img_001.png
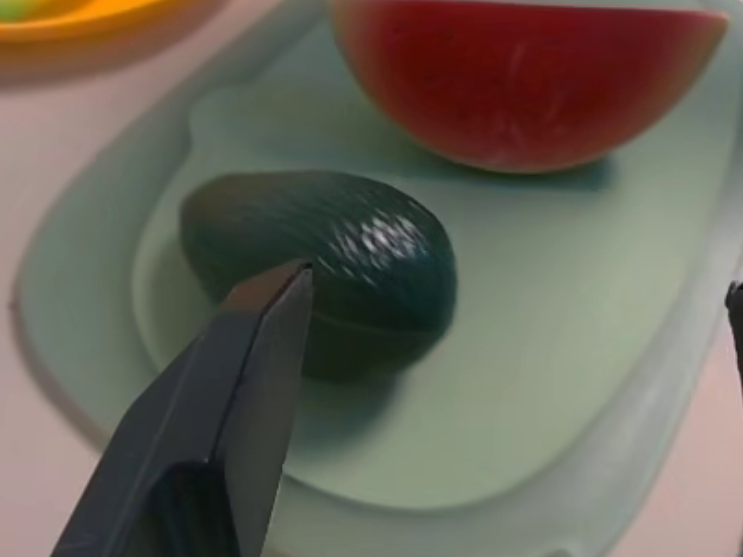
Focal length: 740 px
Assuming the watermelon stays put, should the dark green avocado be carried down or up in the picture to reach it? up
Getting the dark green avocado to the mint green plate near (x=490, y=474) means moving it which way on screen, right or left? right
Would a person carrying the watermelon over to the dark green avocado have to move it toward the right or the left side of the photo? left
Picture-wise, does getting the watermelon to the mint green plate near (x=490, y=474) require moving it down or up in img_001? down
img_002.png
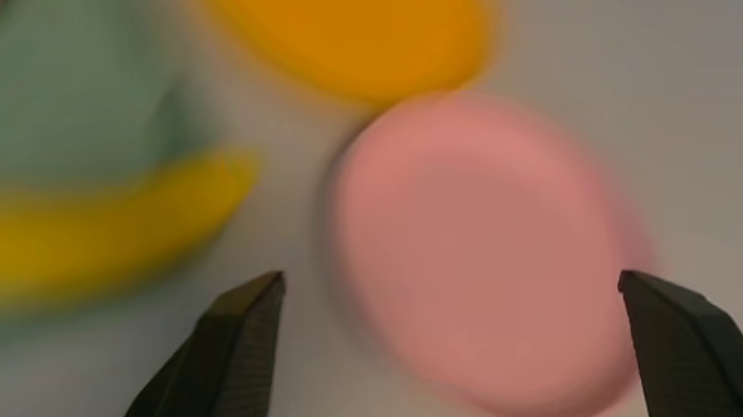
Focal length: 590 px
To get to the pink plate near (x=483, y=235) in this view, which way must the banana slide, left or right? right
